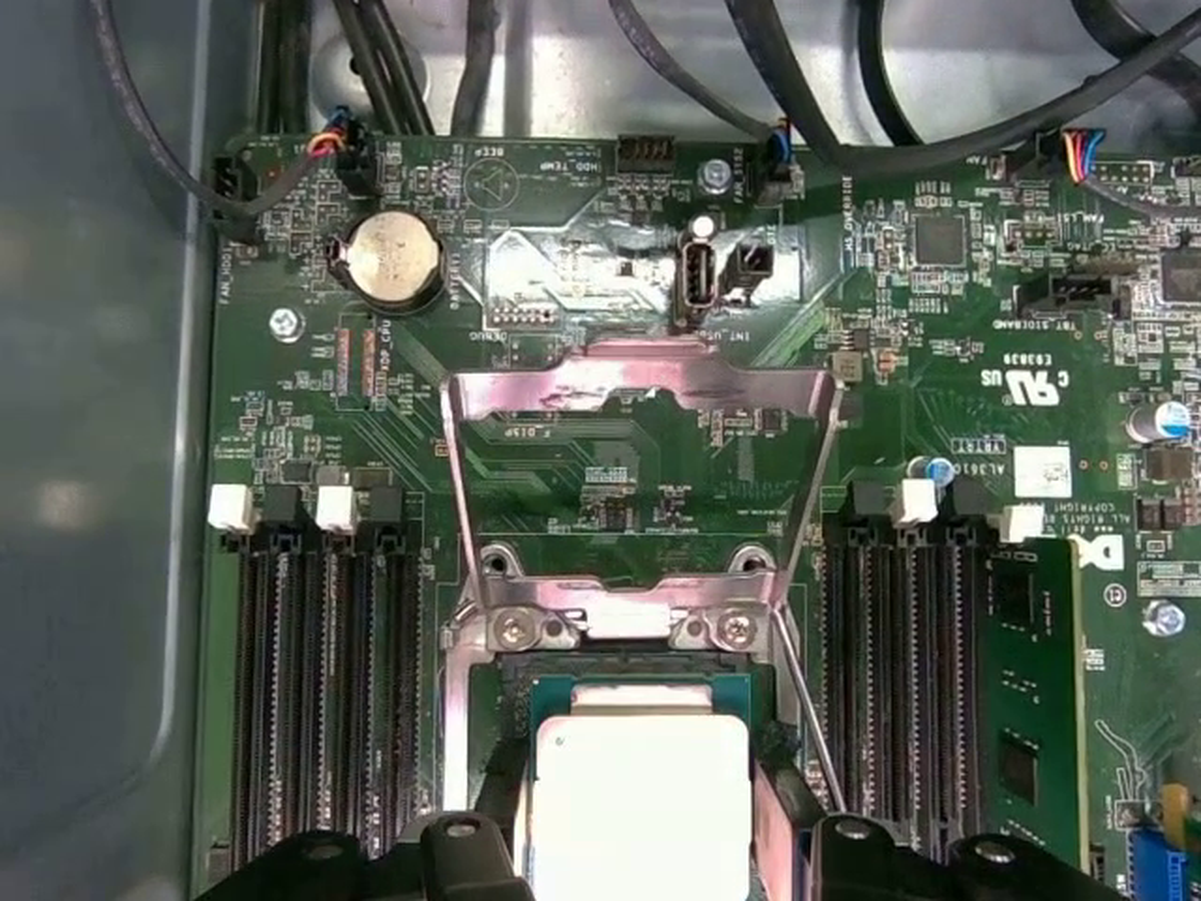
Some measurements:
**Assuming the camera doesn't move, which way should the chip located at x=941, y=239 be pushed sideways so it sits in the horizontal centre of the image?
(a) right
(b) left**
b

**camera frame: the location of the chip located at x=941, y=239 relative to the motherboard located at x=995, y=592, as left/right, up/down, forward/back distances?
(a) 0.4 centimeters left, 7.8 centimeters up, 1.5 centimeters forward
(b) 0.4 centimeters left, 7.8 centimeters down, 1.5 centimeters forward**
a

